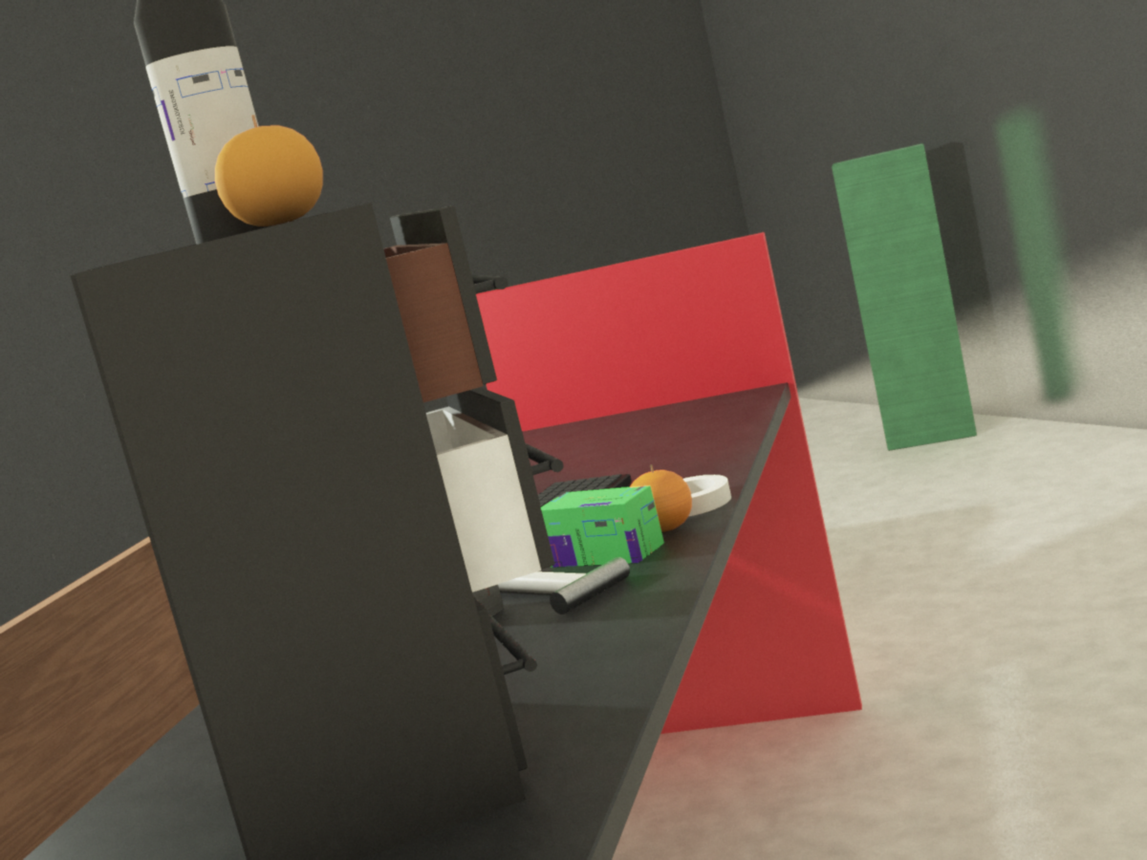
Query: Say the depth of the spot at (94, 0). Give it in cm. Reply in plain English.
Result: I'd say 454 cm.
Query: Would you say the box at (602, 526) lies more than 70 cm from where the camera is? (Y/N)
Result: Y
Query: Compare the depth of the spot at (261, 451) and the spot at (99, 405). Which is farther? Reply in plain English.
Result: My answer is the spot at (99, 405).
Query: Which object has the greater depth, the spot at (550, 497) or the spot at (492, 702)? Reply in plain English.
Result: My answer is the spot at (550, 497).
